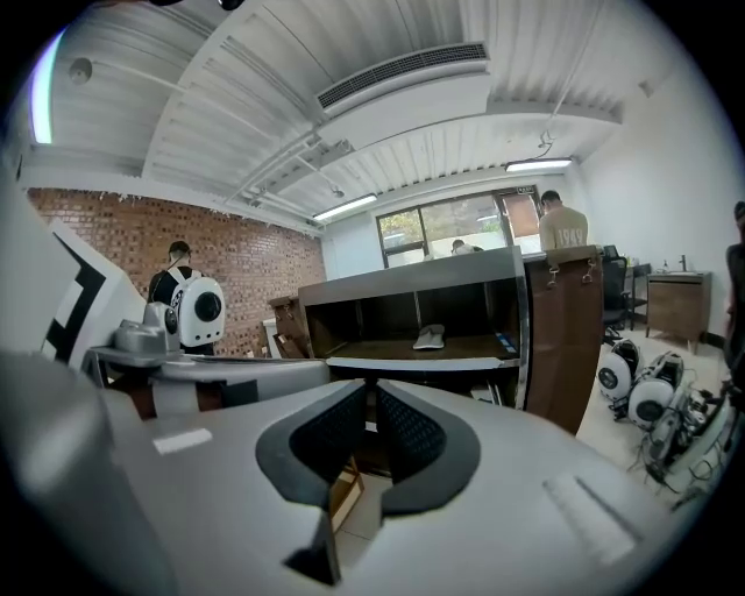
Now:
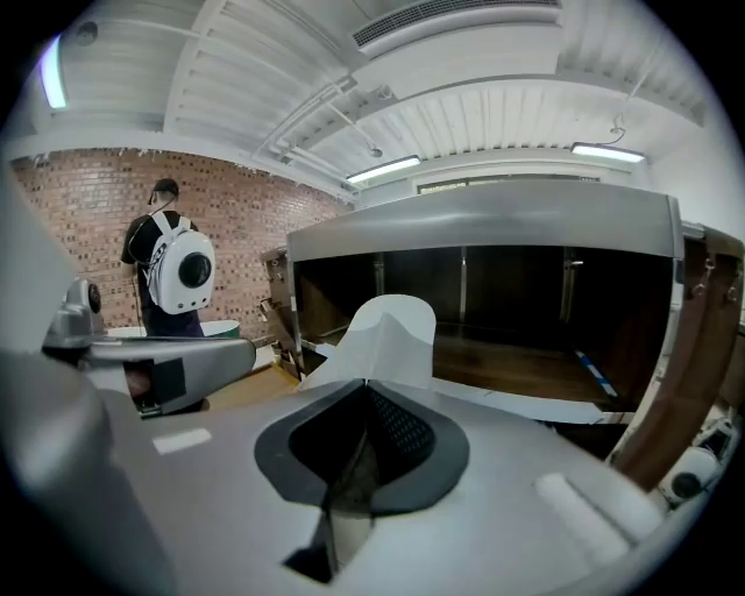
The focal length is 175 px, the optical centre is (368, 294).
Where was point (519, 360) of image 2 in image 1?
[454, 344]
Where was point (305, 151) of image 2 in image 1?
[275, 196]
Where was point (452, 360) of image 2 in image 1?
[412, 351]
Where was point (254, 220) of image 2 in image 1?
[231, 262]
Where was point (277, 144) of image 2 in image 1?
[249, 191]
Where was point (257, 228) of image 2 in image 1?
[235, 270]
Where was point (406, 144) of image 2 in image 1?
[364, 183]
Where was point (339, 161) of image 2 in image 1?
[305, 201]
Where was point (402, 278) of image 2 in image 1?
[372, 304]
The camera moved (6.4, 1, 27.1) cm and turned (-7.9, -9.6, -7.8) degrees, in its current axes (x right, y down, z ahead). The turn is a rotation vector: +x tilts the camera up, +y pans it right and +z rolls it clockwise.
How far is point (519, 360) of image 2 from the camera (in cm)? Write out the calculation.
In image 1: (454, 344)
Lens distortion: too large to triangulate
Depth by eye ≈ 31.1 cm
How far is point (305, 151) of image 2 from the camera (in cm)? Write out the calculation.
In image 1: (275, 196)
Lens distortion: too large to triangulate
Depth by eye ≈ 192.0 cm
